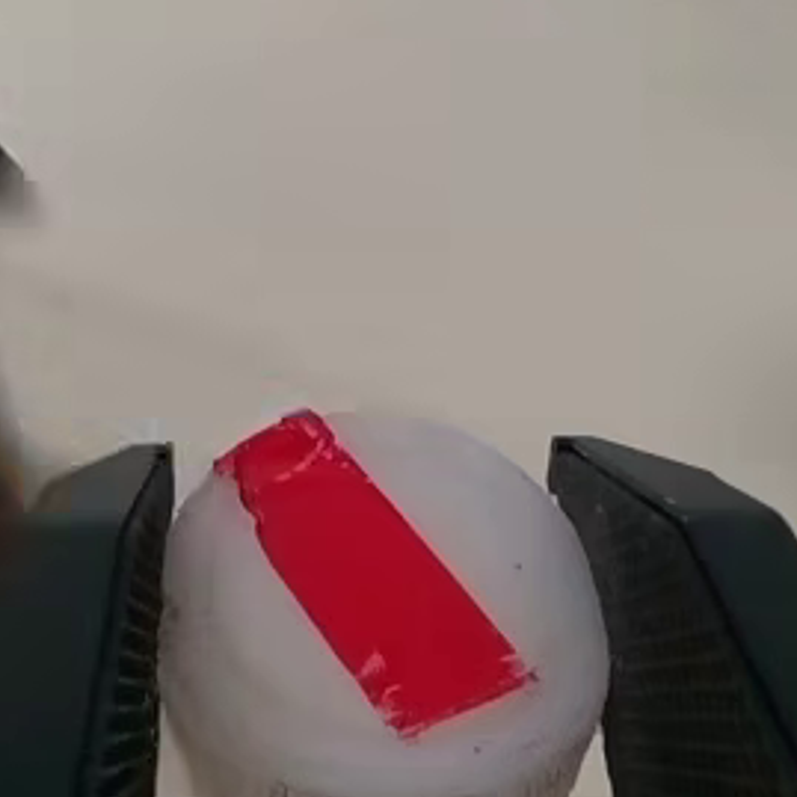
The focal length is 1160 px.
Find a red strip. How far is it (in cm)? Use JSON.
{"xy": [383, 668], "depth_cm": 7.7}
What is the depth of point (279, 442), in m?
0.089
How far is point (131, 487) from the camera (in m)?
0.085
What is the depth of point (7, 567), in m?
0.074
